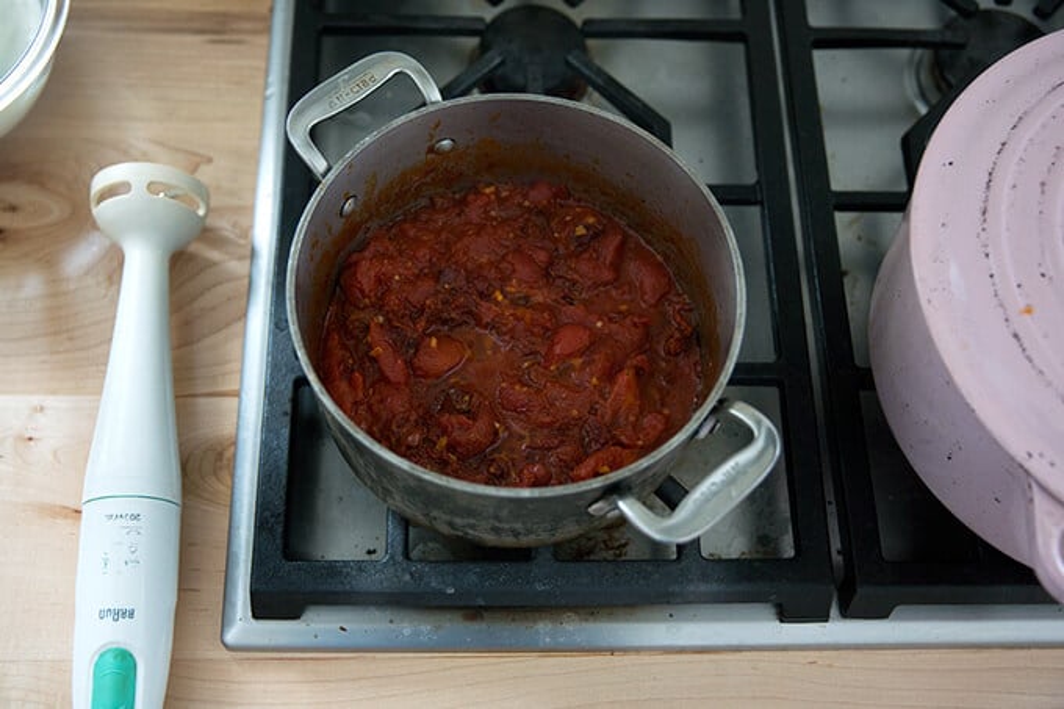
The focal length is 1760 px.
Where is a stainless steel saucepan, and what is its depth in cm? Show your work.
Location: (592, 176)
Edge pixels: (352, 68), (709, 523)
Apparent span = √((709 − 352)² + (523 − 68)²) = 578 px
True span ≈ 30.1 cm
Distance from the camera = focal length × true span / apparent span = 1760 × 30.1 / 578 = 91.7 cm
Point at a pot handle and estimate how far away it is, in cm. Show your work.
Location: (712, 484)
Edge pixels: (643, 532), (775, 428)
Apparent span = √((775 − 643)² + (532 − 428)²) = 168 px
True span ≈ 7.8 cm
Distance from the camera = focal length × true span / apparent span = 1760 × 7.8 / 168 = 81.7 cm
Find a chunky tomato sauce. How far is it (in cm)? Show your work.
Location: (510, 338)
Edge pixels: (329, 316), (698, 360)
Apparent span = √((698 − 329)² + (360 − 316)²) = 372 px
True span ≈ 19.8 cm
Distance from the camera = focal length × true span / apparent span = 1760 × 19.8 / 372 = 93.7 cm
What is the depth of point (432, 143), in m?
0.945
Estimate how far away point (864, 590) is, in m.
0.911
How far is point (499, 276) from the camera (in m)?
0.953
